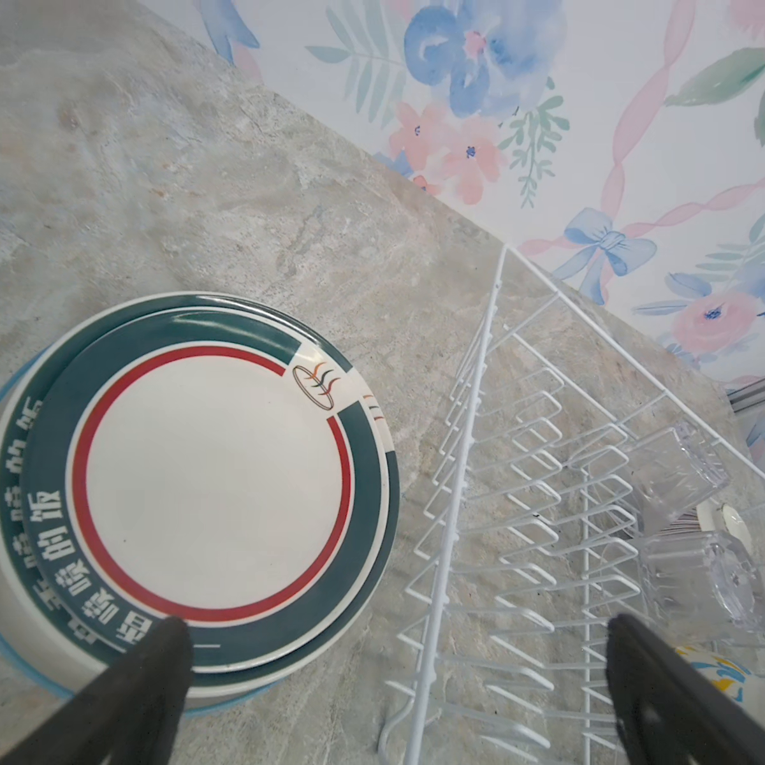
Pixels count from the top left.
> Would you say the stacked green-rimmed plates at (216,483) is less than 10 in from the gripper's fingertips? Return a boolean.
true
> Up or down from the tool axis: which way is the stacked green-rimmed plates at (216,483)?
down
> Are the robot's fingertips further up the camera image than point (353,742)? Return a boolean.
true
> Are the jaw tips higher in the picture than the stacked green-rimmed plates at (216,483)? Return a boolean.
false
